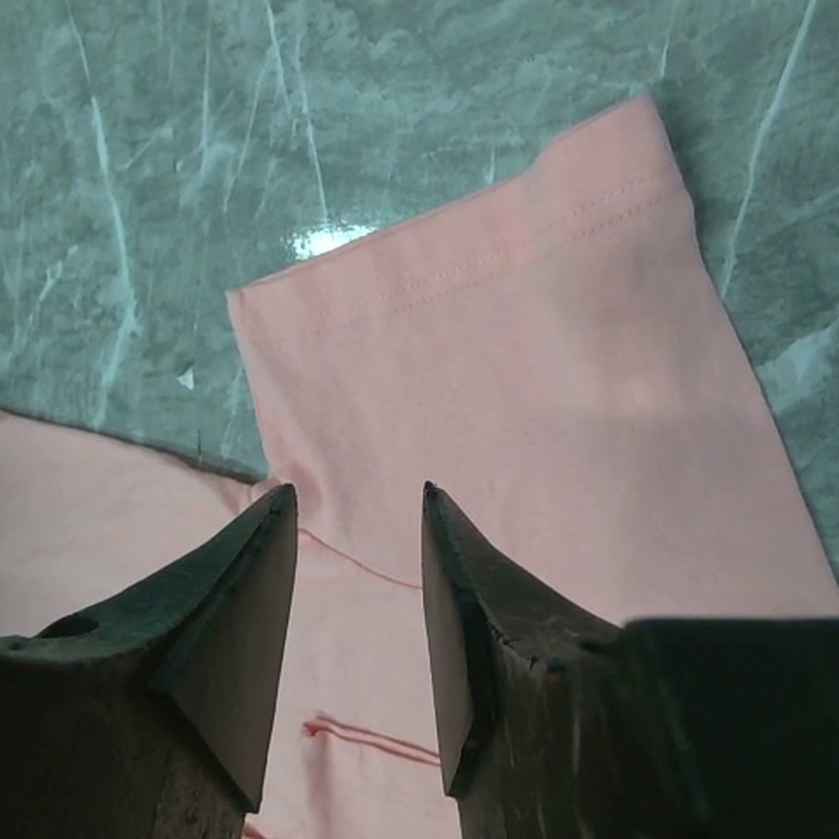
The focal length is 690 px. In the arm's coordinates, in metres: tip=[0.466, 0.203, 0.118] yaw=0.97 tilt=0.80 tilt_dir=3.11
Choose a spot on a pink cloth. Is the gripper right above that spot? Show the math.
Pink cloth: pixel (525, 348)
Spot straight below the gripper: (512, 413)
Offset right in the picture ≈ 0.003 m
Offset up in the picture ≈ 0.022 m
Picture right, in the arm's axes = (cos(yaw), sin(yaw)) = (cos(0.97), sin(0.97)) = (0.565, 0.825)
Picture up, in the arm's axes = (-sin(yaw), cos(yaw)) = (-0.825, 0.565)
Move = offset right × picture right + offset up × picture up = 0.003 × (0.565, 0.825) + 0.022 × (-0.825, 0.565) = (-0.016, 0.015) m
Goal = tip + move = (0.466, 0.203) + (-0.016, 0.015) = (0.450, 0.218) m
Length of the move = √((-0.016)² + 0.015²) = 0.022 m
Lined up (within 0.02 m)? 0.022 ≥ 0.02, so no
